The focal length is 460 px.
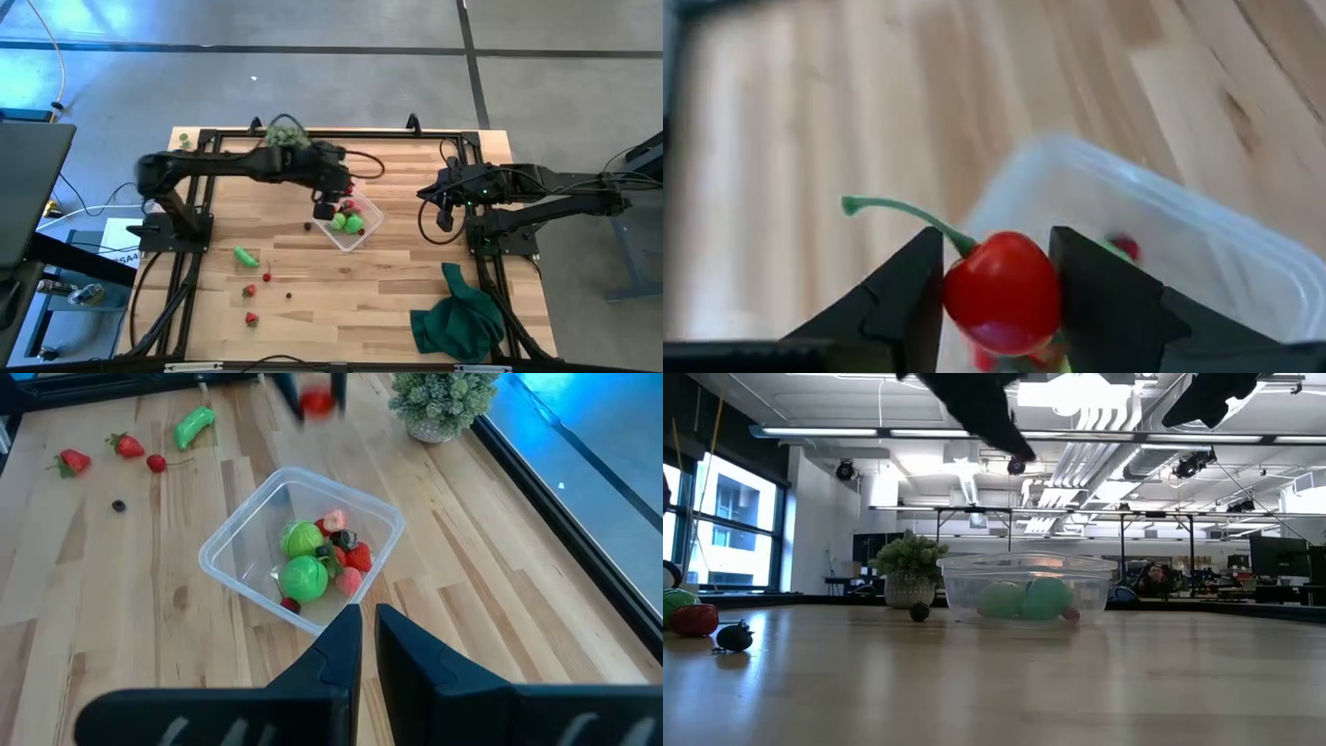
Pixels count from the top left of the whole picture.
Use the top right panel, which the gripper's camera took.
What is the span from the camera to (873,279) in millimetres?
75

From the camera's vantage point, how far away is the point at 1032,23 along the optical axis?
1.268ft

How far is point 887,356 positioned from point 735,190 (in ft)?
1.287

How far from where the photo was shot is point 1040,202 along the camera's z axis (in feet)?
1.074

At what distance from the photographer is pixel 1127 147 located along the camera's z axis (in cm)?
33.0

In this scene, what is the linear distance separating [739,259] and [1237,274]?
35.7 cm

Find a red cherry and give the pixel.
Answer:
(1001, 294)

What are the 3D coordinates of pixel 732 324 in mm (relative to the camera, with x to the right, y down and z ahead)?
(-200, 106, 340)

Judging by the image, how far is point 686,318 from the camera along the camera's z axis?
349mm

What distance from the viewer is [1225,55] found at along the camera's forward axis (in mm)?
341

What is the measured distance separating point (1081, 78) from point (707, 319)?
13.55 inches

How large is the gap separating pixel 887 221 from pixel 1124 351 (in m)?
0.291

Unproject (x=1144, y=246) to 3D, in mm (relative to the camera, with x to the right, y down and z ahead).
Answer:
(95, 38, 303)

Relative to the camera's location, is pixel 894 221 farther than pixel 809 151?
No

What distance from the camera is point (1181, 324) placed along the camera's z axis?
0.213 feet

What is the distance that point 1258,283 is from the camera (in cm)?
28.4

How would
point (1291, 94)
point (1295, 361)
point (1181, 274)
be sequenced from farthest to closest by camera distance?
point (1291, 94)
point (1181, 274)
point (1295, 361)

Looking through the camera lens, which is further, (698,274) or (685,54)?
(685,54)
